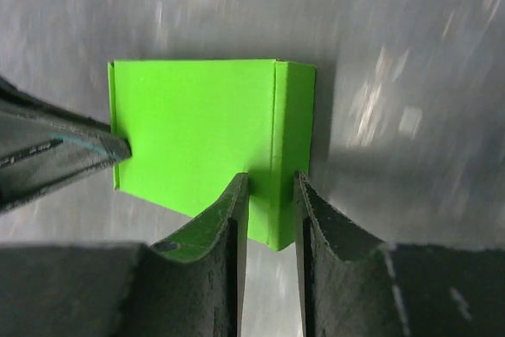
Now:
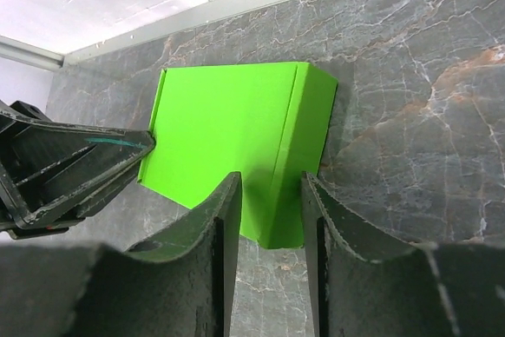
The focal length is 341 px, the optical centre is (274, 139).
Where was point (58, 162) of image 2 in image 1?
moved
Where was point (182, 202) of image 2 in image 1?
moved
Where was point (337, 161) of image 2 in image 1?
moved
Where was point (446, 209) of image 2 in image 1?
moved
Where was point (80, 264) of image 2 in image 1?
on the gripper
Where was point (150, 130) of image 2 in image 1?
moved
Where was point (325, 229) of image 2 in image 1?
on the gripper
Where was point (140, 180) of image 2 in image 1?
moved
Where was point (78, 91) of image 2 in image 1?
out of view
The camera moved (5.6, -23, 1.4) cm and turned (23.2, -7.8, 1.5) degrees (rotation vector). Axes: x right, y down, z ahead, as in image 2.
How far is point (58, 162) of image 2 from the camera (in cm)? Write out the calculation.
Same point in image 1: it moved, so can't triangulate
Depth by eye ≈ 21.0 cm
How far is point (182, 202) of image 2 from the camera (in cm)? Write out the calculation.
Same point in image 1: it moved, so can't triangulate
Depth by eye ≈ 19.2 cm
